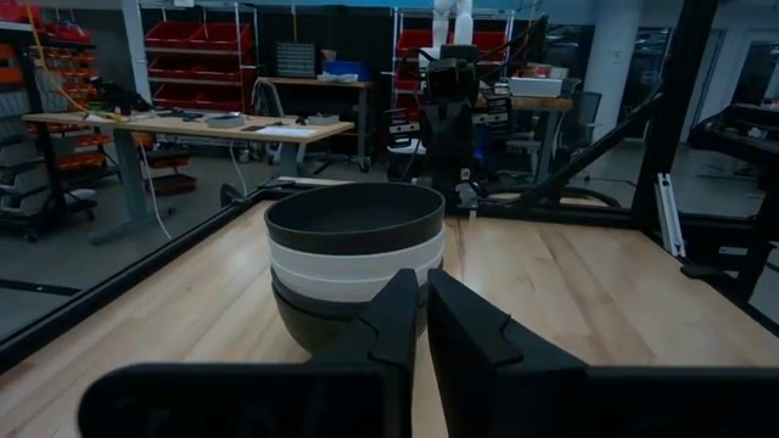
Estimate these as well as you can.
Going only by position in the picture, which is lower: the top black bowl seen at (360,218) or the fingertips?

The fingertips are lower in the picture.

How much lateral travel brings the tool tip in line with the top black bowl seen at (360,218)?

The lateral move that lines the hand up with the top black bowl seen at (360,218) is 4.2 centimetres left.

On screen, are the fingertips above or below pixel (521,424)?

In the shot, the fingertips are above pixel (521,424).

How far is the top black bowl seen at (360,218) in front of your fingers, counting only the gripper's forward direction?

The approach-axis offset between the TCP and the top black bowl seen at (360,218) is 27.8 centimetres.

